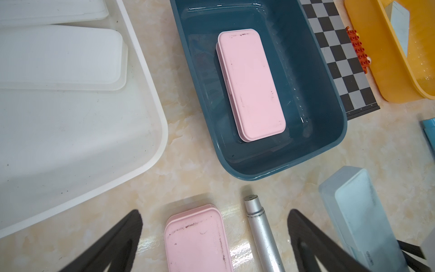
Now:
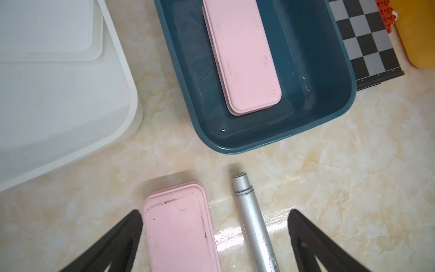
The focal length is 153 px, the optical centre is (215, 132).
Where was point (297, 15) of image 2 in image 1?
[295, 57]
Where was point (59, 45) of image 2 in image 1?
[88, 77]
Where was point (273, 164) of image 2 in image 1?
[279, 186]
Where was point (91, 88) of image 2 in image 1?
[113, 115]
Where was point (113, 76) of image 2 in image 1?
[134, 104]
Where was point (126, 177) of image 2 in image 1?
[145, 202]
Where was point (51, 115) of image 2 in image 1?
[72, 141]
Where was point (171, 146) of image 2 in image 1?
[187, 171]
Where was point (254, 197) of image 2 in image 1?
[266, 218]
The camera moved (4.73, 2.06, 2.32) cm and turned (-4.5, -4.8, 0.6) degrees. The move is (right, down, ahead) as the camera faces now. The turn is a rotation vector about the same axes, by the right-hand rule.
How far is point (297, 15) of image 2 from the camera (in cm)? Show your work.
In image 1: (295, 57)
Lens distortion: small, but non-square pixels can throw off triangulation
Depth ≈ 27.1 cm
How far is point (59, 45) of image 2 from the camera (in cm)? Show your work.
In image 1: (88, 77)
Lens distortion: small, but non-square pixels can throw off triangulation
Depth ≈ 21.0 cm
